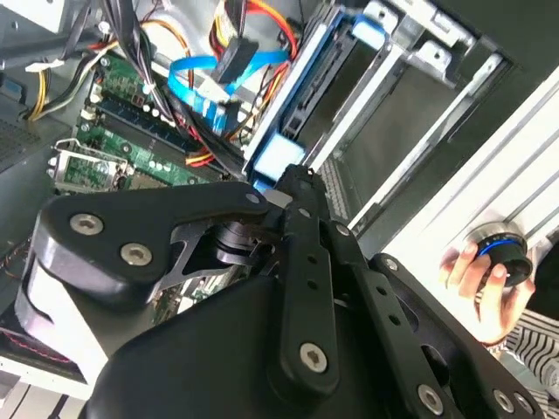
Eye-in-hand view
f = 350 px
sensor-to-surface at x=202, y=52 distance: 12.7 inches
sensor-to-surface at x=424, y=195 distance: 7.8 inches
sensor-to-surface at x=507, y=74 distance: 6.5 inches
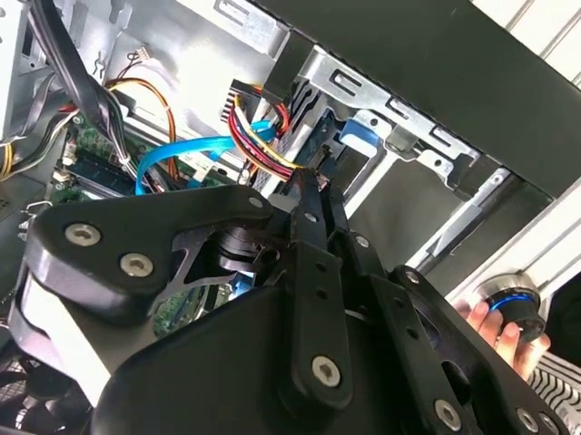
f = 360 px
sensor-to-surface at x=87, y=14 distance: 8.5 inches
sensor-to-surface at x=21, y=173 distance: 13.1 inches
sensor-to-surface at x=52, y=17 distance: 6.2 inches
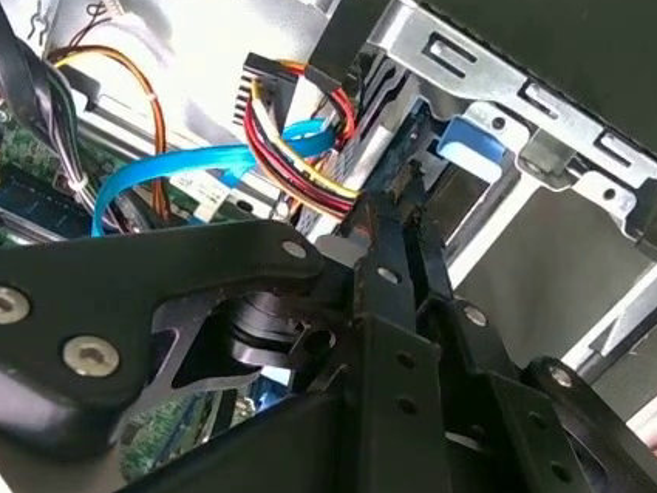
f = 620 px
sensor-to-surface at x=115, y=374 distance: 2.7 inches
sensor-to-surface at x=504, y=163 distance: 6.0 inches
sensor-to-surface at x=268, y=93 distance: 6.6 inches
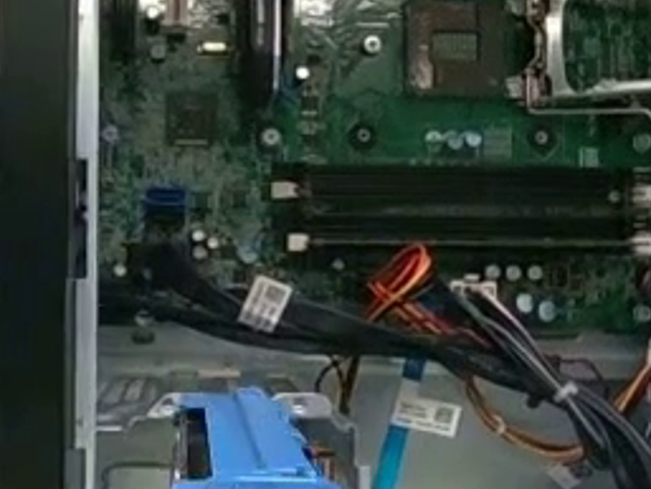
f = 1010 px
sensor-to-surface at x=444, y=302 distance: 15.1 inches
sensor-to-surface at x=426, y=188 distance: 16.6 inches
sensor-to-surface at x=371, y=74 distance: 16.8 inches
